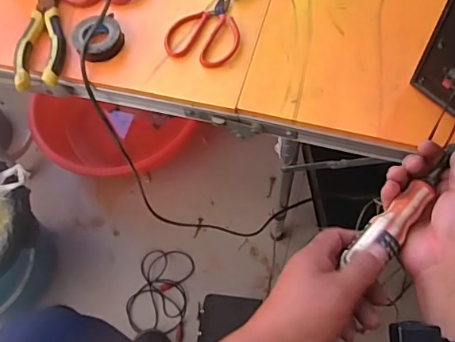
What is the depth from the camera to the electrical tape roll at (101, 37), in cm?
53.6
